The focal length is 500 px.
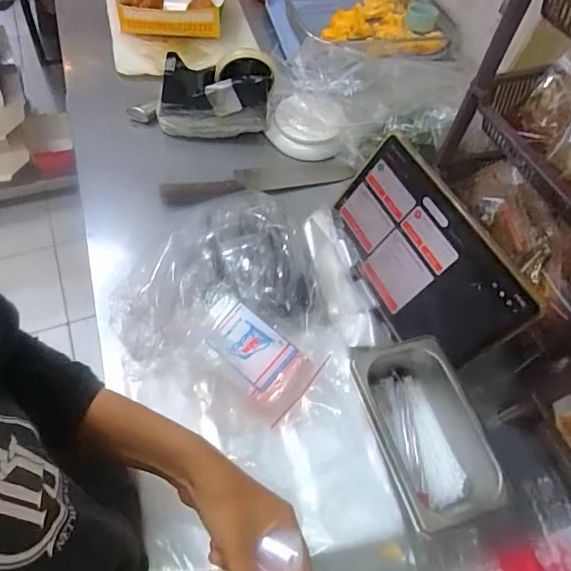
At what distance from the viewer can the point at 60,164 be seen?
1.550 meters

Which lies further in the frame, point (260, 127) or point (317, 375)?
point (260, 127)

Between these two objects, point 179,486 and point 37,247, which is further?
point 37,247

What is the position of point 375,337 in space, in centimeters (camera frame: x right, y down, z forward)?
(10.4, 6.0, 61.5)

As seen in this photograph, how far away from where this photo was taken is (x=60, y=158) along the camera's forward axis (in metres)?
1.546

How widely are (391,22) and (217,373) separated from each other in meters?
0.803

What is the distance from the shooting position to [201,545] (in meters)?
0.476

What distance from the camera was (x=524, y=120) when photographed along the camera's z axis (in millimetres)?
592

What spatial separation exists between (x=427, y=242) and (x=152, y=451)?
0.363 meters

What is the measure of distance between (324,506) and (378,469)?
0.216 ft

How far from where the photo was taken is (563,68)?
0.589 metres

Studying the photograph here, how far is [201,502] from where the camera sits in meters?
0.385

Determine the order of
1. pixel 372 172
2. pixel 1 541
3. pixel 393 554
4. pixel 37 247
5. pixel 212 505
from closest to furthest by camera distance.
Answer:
pixel 1 541 < pixel 212 505 < pixel 393 554 < pixel 372 172 < pixel 37 247

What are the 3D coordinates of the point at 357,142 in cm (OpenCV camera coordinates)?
(10.4, -21.3, 73.5)

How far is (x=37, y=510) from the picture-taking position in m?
0.222

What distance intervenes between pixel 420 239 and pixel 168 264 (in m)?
0.300

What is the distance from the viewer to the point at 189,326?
0.558 meters

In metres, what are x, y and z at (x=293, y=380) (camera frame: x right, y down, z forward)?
(0.006, 0.101, 0.547)

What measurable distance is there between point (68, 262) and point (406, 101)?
136.1cm

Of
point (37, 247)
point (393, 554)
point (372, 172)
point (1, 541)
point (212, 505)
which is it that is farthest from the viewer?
point (37, 247)

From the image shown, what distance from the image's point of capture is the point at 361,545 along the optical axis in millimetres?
502

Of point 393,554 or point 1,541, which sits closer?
point 1,541

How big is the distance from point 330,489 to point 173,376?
19.7 centimetres
